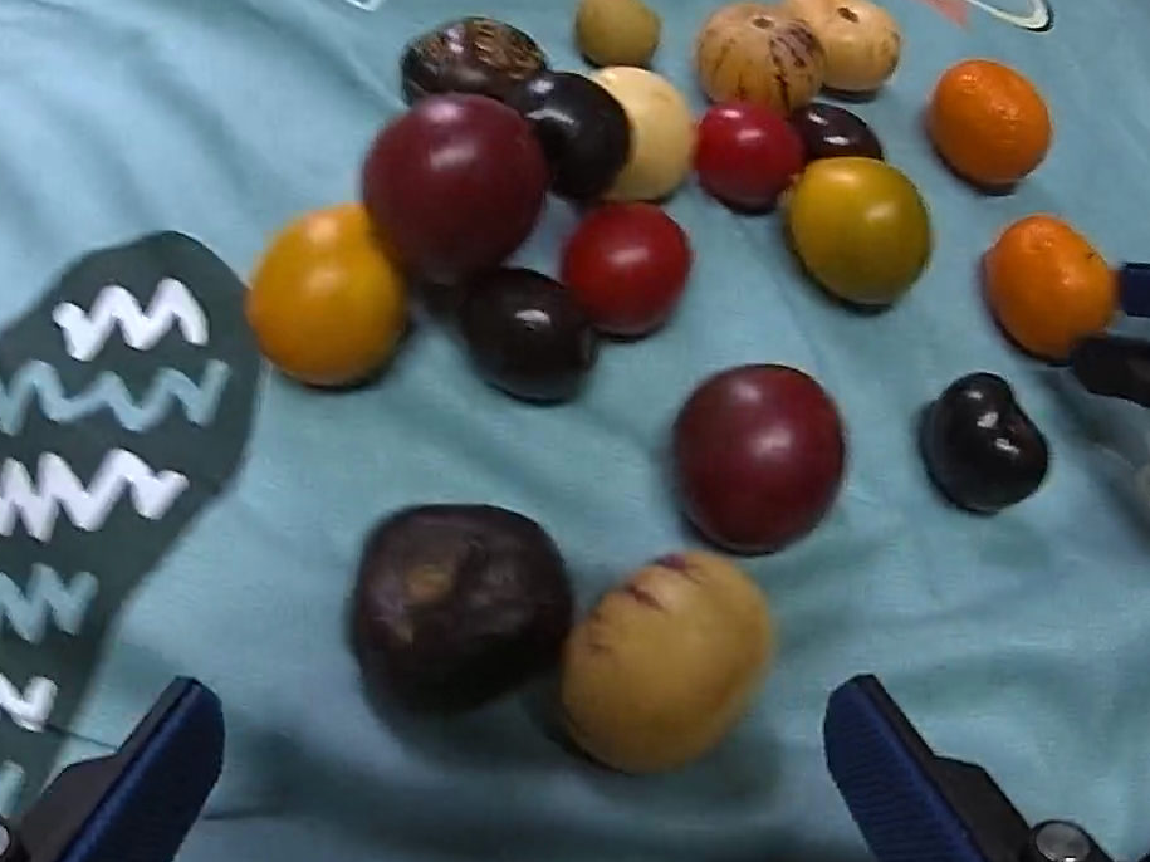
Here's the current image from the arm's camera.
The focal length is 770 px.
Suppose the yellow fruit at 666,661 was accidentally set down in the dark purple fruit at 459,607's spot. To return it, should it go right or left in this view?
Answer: Right
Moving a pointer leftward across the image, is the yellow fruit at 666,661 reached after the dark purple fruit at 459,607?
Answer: No
